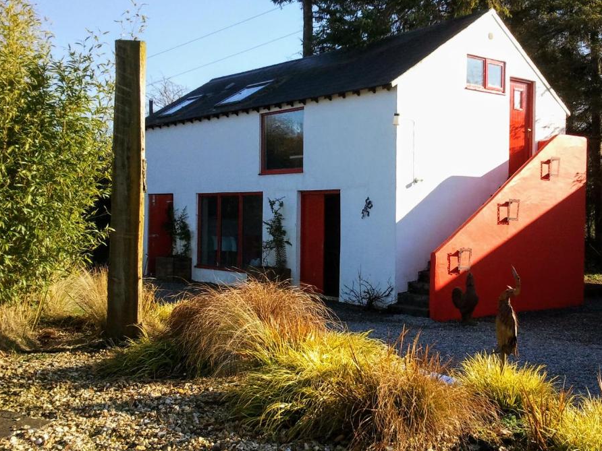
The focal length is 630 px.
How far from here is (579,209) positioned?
12972mm

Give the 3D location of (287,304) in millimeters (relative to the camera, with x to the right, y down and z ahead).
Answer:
(-138, 791, 6359)

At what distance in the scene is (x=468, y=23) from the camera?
42.4 ft

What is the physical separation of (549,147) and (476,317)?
3.71 meters

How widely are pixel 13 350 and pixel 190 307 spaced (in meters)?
2.33

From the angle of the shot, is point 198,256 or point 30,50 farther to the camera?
point 198,256

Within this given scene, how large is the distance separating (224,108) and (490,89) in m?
6.25

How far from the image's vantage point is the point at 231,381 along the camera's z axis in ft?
18.5

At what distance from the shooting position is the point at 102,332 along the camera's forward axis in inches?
306

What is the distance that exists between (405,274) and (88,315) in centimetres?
551

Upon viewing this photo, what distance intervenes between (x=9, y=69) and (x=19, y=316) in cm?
295

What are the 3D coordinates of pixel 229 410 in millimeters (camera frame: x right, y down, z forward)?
(-564, 1453, 4991)

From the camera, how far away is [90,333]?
26.9ft

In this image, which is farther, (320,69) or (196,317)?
(320,69)

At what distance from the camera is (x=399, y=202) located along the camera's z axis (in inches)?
440

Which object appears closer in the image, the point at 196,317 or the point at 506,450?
the point at 506,450

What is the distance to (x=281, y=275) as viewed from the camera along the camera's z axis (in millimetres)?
12837

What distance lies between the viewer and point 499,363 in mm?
5462

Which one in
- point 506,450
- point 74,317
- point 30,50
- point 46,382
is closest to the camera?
point 506,450

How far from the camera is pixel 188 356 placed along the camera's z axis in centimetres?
623

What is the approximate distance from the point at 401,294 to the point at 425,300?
56 cm

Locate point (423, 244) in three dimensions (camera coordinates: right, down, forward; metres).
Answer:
(2.26, 0.35, 11.65)

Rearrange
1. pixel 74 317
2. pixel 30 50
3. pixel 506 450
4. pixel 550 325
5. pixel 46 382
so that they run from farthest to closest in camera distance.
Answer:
pixel 550 325 > pixel 74 317 > pixel 30 50 > pixel 46 382 > pixel 506 450
